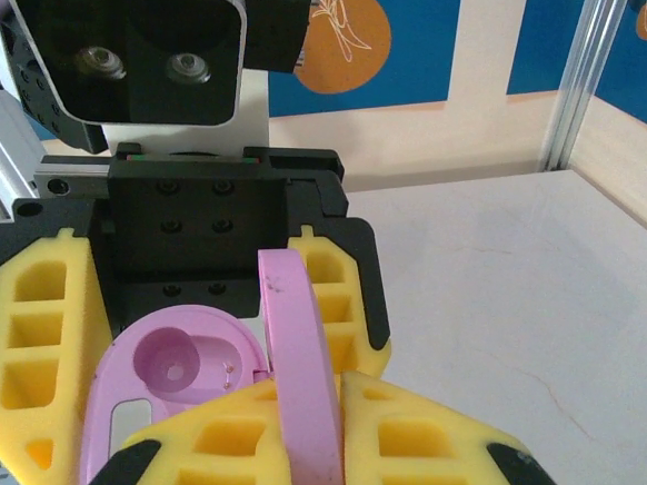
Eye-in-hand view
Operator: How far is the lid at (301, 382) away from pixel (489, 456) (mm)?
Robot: That's roughly 28 millimeters.
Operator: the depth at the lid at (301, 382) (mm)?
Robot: Depth: 66 millimeters.
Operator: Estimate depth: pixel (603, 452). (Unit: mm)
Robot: About 404 millimeters.
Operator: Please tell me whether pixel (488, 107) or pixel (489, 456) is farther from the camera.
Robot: I think pixel (488, 107).
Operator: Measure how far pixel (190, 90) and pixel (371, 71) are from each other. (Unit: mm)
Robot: 656 millimeters or so.
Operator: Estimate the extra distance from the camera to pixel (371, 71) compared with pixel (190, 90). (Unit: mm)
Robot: Close to 600 millimeters.
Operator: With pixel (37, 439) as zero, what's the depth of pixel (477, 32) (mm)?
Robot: 599 millimeters, approximately.
